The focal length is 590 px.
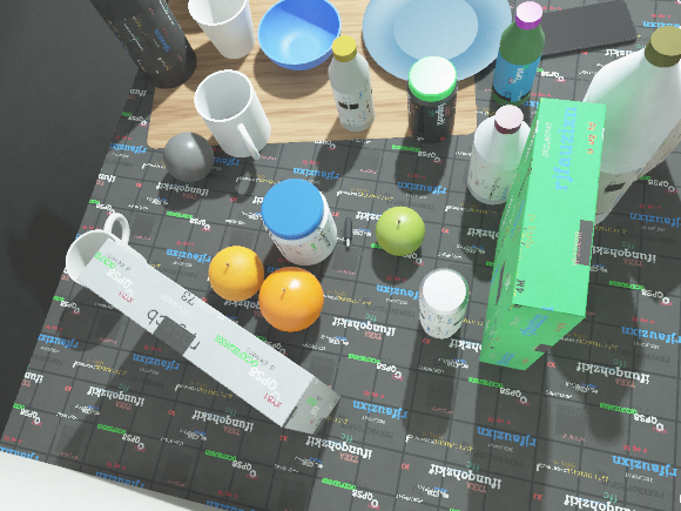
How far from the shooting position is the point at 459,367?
2.389ft

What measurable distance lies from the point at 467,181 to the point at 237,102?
1.174 ft

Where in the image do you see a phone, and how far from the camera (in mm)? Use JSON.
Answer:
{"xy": [587, 27], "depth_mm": 853}

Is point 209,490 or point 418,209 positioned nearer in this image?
point 209,490

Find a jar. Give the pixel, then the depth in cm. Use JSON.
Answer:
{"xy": [431, 99], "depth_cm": 73.0}

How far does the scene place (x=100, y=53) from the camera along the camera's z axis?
1132 millimetres

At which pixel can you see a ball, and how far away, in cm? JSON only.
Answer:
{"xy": [188, 156], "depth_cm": 80.5}

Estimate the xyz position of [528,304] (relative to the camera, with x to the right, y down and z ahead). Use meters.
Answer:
(0.147, 0.038, 0.458)

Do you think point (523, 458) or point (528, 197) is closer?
point (528, 197)

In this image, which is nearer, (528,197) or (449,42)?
(528,197)

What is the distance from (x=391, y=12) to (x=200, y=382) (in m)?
0.621

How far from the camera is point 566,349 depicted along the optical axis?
718mm

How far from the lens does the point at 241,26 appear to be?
86.4cm

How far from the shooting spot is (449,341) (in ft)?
2.429

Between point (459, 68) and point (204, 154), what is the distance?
1.274 feet

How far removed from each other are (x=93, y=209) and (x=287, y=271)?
1.144 ft

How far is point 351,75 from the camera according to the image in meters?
0.743

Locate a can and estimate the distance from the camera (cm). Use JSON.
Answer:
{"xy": [443, 302], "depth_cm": 62.2}

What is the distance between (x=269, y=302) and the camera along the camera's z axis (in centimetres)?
71.4

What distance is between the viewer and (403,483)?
2.274ft

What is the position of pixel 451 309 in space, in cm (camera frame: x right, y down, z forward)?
(11.7, 5.7, 61.8)
